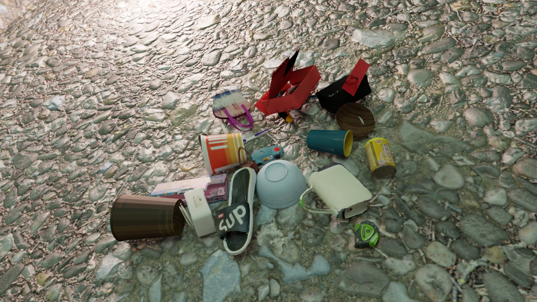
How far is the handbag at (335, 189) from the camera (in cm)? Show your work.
Edges: (307, 180), (367, 207)
Actual size ~ 17.0 cm
Size in the image = sqrt((367 - 307)**2 + (207 - 180)**2) = 66 px
Focal length ~ 380 px
Distance = focal length * actual size / size in the image = 380 * 17.0 / 66 = 97.9 cm
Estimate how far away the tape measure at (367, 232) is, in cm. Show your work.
Edges: (367, 220), (367, 247)
Actual size ~ 6.7 cm
Size in the image = 247 - 220 = 27 px
Distance = focal length * actual size / size in the image = 380 * 6.7 / 27 = 94.3 cm
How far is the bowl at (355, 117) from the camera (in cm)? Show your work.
Edges: (335, 119), (374, 119)
Actual size ~ 11.9 cm
Size in the image = 374 - 335 = 39 px
Distance = focal length * actual size / size in the image = 380 * 11.9 / 39 = 115.9 cm
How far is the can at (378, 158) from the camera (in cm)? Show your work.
Edges: (373, 137), (386, 178)
Actual size ~ 11.8 cm
Size in the image = sqrt((386 - 373)**2 + (178 - 137)**2) = 43 px
Distance = focal length * actual size / size in the image = 380 * 11.8 / 43 = 104.3 cm
